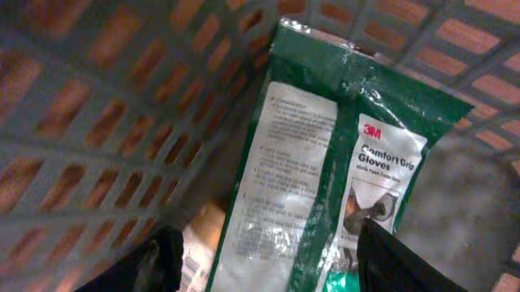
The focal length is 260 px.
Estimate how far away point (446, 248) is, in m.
0.20
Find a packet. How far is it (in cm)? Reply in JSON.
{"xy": [351, 122], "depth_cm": 18.6}
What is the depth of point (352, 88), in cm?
18.3
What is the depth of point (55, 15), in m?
0.09
